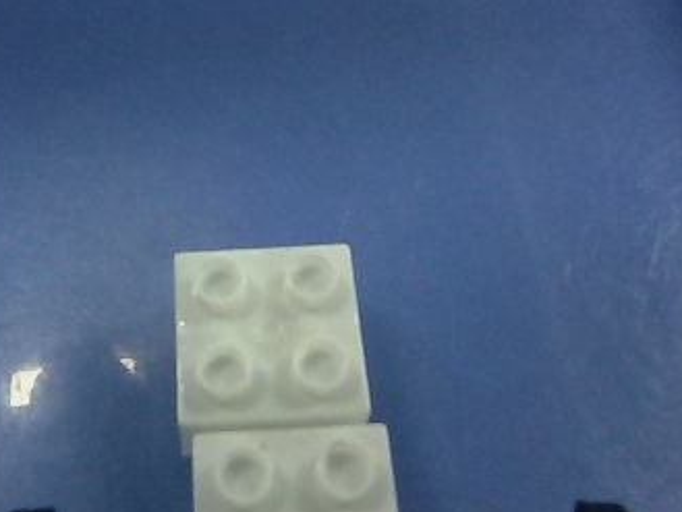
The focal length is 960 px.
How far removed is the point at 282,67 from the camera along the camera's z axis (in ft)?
0.72

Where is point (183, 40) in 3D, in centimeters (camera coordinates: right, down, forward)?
(-3.6, -5.0, 21.9)

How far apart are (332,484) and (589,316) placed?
6.9 cm

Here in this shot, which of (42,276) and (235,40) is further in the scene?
(235,40)

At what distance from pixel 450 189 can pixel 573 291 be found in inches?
1.26

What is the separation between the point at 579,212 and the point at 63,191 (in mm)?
108

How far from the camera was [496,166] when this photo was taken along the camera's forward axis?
0.691 ft

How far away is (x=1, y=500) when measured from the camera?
0.17 metres

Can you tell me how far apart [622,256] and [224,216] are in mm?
81

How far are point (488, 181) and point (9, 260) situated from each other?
10.1cm

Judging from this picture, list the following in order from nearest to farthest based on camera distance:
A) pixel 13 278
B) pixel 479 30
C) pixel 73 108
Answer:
pixel 13 278, pixel 73 108, pixel 479 30

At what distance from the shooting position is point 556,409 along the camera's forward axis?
18.6 centimetres

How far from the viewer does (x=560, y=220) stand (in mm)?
206

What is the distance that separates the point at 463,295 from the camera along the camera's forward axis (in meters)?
0.20

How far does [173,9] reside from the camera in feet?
0.73

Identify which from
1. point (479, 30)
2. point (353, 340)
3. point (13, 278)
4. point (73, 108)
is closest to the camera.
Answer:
point (353, 340)

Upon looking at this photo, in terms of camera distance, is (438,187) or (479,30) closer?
(438,187)

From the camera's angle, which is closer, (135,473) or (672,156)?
(135,473)

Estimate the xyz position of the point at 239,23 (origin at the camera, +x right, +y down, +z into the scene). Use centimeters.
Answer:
(-2.4, -5.5, 22.3)

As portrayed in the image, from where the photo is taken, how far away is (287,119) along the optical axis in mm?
212

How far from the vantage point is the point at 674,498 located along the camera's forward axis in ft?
0.59

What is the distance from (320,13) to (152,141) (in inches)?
2.10

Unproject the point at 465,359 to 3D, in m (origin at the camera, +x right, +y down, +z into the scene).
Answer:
(0.023, 0.020, 0.189)
